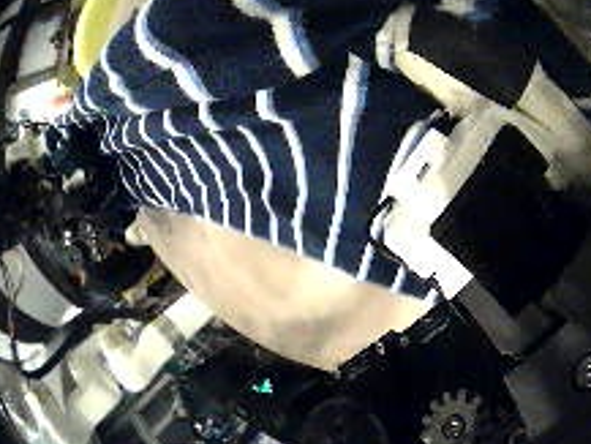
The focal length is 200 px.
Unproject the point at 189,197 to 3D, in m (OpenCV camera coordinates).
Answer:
(-0.133, -0.029, 0.241)

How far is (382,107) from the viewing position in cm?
9.6

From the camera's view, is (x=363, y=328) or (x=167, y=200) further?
(x=167, y=200)

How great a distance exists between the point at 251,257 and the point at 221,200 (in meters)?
0.07

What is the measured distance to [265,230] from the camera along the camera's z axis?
198 millimetres

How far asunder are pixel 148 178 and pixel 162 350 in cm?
39.6

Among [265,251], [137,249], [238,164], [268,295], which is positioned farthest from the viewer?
[137,249]

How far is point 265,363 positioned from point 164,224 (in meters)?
0.40

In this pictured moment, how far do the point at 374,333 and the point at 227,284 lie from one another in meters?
0.22

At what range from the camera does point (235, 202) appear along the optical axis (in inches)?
8.01

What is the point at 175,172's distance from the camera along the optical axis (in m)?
0.23

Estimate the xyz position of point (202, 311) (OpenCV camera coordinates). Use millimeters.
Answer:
(-246, 236, 497)

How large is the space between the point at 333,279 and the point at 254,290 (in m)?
0.13

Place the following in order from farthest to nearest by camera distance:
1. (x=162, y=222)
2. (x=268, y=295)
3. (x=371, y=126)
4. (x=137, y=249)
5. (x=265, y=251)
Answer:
(x=137, y=249) → (x=162, y=222) → (x=268, y=295) → (x=265, y=251) → (x=371, y=126)

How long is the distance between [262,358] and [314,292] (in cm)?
38.9

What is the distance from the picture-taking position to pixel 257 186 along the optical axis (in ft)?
0.59

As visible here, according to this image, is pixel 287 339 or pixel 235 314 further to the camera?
pixel 235 314

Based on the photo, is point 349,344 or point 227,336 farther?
point 227,336

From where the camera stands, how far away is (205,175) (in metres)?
0.21

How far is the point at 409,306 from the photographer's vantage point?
159 millimetres

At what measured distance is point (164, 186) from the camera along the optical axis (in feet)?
0.86

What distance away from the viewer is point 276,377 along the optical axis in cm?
44.4

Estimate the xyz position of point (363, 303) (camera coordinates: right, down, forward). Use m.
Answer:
(0.064, 0.080, 0.184)
